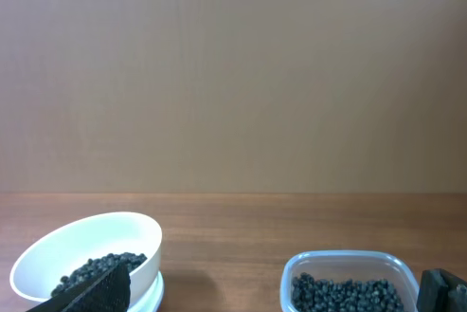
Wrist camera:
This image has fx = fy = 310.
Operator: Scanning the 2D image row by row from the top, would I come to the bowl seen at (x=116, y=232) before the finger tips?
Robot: yes
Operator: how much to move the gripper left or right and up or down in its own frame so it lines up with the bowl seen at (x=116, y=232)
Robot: left 24.7 centimeters, then down 20.6 centimeters
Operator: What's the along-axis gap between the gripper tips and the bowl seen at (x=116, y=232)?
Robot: 30.7 centimeters
